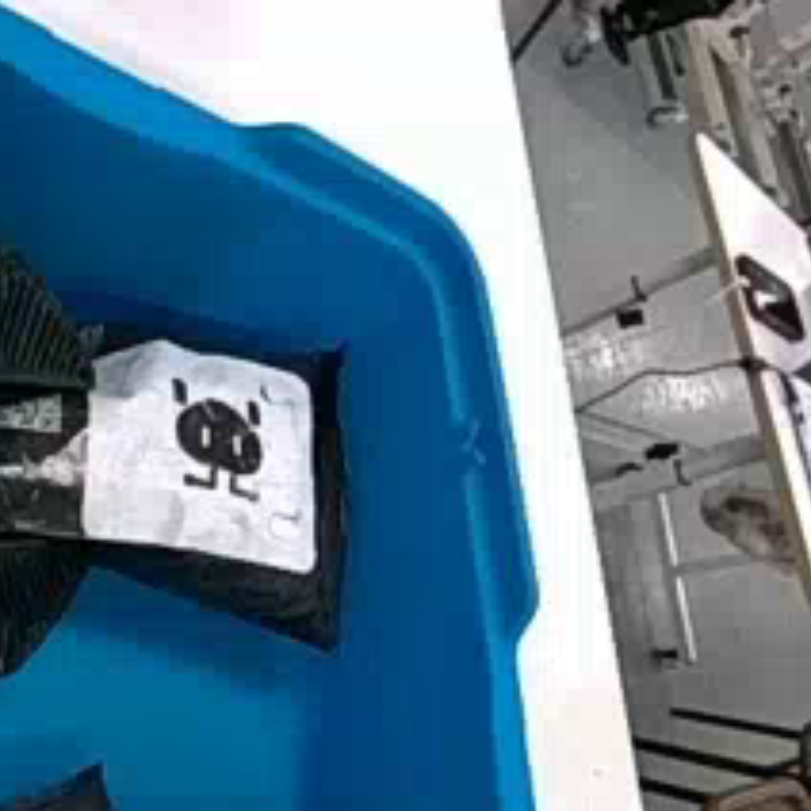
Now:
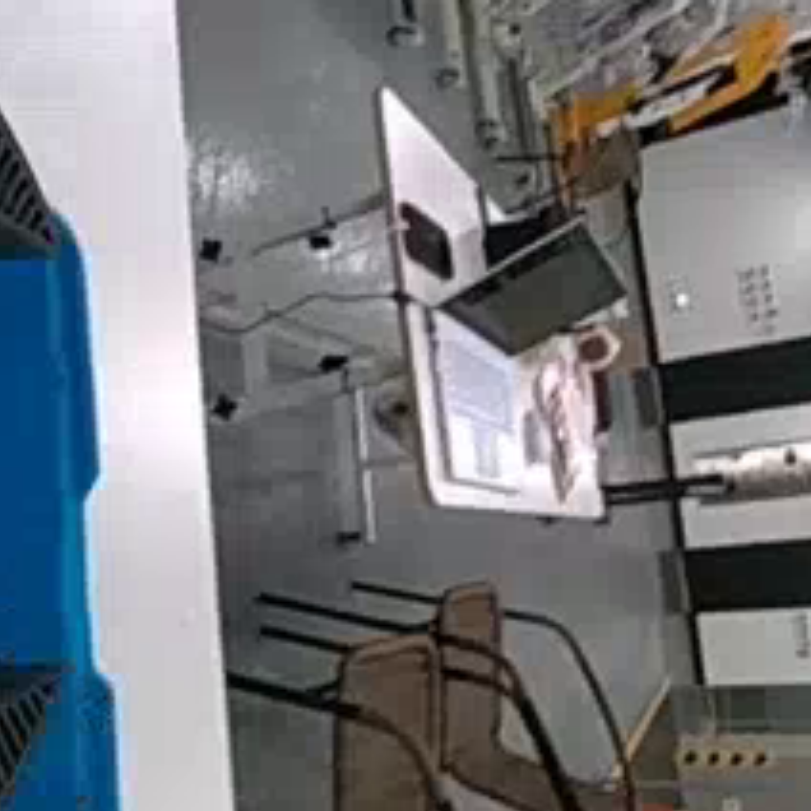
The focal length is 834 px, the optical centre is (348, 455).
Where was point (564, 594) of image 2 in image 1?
out of view
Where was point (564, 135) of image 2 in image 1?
out of view
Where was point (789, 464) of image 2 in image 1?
out of view
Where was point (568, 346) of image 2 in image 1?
out of view
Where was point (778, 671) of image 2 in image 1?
out of view
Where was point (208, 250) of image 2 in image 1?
hidden
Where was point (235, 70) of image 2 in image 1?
hidden
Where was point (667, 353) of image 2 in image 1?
out of view
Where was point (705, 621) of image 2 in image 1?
out of view
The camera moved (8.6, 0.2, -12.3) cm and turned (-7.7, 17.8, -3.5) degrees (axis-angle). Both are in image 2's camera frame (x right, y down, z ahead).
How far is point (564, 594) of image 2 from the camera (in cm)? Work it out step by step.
Same point in image 1: out of view, so can't triangulate
Depth ≈ 440.7 cm
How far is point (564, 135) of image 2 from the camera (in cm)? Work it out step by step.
Same point in image 1: out of view, so can't triangulate
Depth ≈ 586.6 cm
